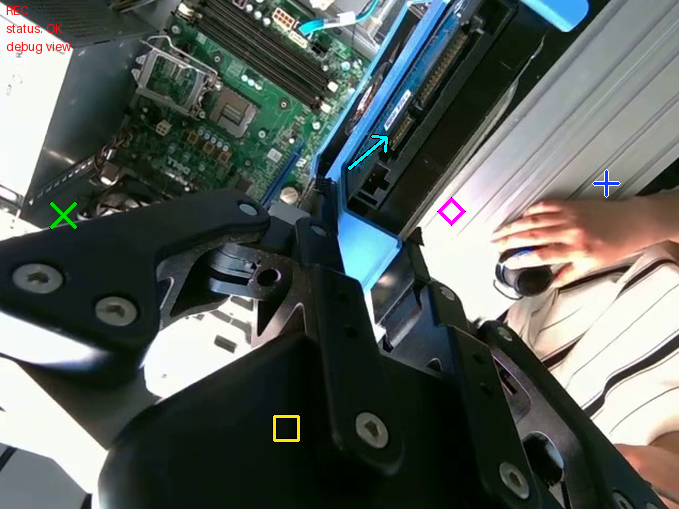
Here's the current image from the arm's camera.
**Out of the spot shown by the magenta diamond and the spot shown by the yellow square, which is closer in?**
spot shown by the yellow square

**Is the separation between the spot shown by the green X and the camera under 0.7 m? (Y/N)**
Y

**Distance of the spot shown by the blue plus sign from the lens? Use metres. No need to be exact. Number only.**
0.48

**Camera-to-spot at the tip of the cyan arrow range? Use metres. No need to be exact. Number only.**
0.14

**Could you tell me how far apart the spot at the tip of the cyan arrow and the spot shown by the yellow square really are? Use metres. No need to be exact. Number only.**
0.10

